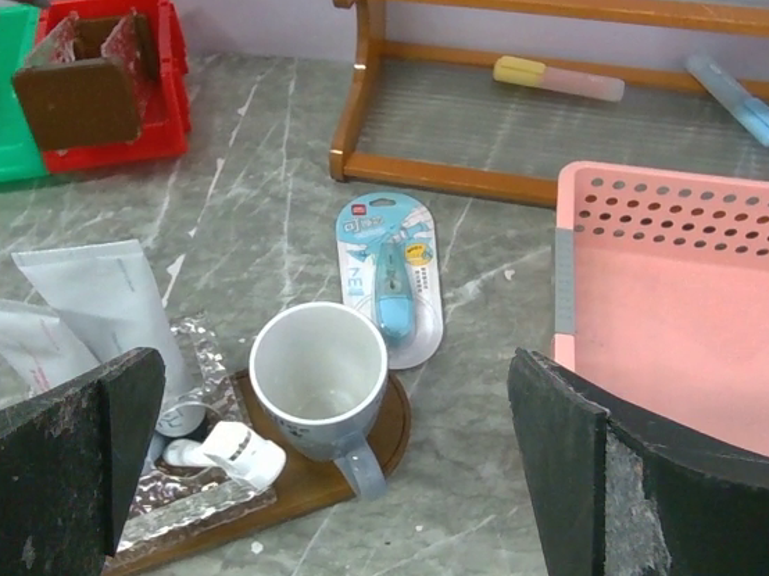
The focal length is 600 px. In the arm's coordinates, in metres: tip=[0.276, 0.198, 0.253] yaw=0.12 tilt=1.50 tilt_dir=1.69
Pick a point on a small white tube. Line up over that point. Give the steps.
Small white tube: at (222, 449)
Spot straight below the gripper: (363, 575)
Offset right in the image ≈ -0.042 m
Offset up in the image ≈ 0.003 m
Image right, in the arm's axes = (cos(yaw), sin(yaw)) = (cos(0.12), sin(0.12)) = (0.993, 0.120)
Image up, in the arm's axes = (-sin(yaw), cos(yaw)) = (-0.120, 0.993)
Move = offset right × image right + offset up × image up = -0.042 × (0.993, 0.120) + 0.003 × (-0.120, 0.993) = (-0.042, -0.002) m
Target = tip + move = (0.276, 0.198) + (-0.042, -0.002) = (0.234, 0.196) m
Length of the move = √((-0.042)² + (-0.002)²) = 0.042 m
Lined up before the move (within 0.02 m)? 0.042 ≥ 0.02, so no
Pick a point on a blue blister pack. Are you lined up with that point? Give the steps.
Blue blister pack: at (389, 267)
Spot straight below the gripper: (363, 575)
Offset right in the image ≈ 0.020 m
Offset up in the image ≈ 0.208 m
Image right, in the arm's axes = (cos(yaw), sin(yaw)) = (cos(0.12), sin(0.12)) = (0.993, 0.120)
Image up, in the arm's axes = (-sin(yaw), cos(yaw)) = (-0.120, 0.993)
Move = offset right × image right + offset up × image up = 0.020 × (0.993, 0.120) + 0.208 × (-0.120, 0.993) = (-0.005, 0.209) m
Target = tip + move = (0.276, 0.198) + (-0.005, 0.209) = (0.271, 0.407) m
Length of the move = √((-0.005)² + 0.209²) = 0.209 m
Lined up (within 0.02 m)? 0.209 ≥ 0.02, so no
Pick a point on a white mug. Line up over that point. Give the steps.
White mug: at (318, 367)
Spot straight below the gripper: (363, 575)
Offset right in the image ≈ -0.023 m
Offset up in the image ≈ 0.095 m
Image right, in the arm's axes = (cos(yaw), sin(yaw)) = (cos(0.12), sin(0.12)) = (0.993, 0.120)
Image up, in the arm's axes = (-sin(yaw), cos(yaw)) = (-0.120, 0.993)
Move = offset right × image right + offset up × image up = -0.023 × (0.993, 0.120) + 0.095 × (-0.120, 0.993) = (-0.034, 0.092) m
Target = tip + move = (0.276, 0.198) + (-0.034, 0.092) = (0.242, 0.290) m
Length of the move = √((-0.034)² + 0.092²) = 0.098 m
Lined up before the move (within 0.02 m)? 0.098 ≥ 0.02, so no
